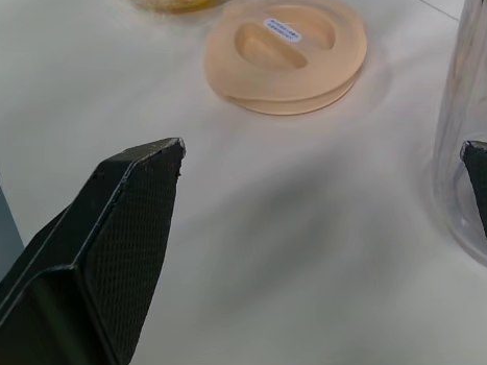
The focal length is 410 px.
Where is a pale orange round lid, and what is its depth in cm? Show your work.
Location: (283, 55)
Opposite edges: (204, 55), (364, 55)
Size in the image = 364 − 204 = 160 px
Physical size ≈ 12.4 cm
Distance from the camera = focal length × physical size / size in the image = 410 × 12.4 / 160 = 31.8 cm
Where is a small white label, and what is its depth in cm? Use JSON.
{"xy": [281, 29], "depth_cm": 32.9}
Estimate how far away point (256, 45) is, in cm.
32.9
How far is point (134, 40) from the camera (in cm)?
37.1
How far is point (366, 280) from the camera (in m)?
0.219
